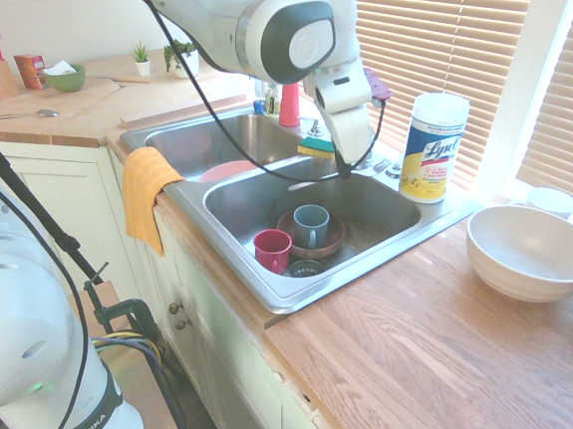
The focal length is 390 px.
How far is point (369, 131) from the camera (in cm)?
54.0
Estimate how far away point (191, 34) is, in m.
0.500
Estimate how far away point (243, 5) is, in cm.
47.1
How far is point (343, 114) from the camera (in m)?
0.530
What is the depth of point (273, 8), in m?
0.437
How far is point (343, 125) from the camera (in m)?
0.531
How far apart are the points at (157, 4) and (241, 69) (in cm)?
11.5
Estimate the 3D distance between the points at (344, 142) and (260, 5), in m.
0.199
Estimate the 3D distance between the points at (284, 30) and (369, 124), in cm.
17.3
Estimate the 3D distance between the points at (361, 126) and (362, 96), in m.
0.041
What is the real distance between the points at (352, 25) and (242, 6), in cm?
14.1
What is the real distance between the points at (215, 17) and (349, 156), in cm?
25.0
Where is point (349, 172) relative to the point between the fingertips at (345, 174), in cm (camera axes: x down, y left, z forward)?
-0.2, -0.5, -1.3
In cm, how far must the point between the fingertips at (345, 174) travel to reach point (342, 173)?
1.7
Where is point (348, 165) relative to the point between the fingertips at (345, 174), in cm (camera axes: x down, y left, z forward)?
-1.2, -0.1, -2.8
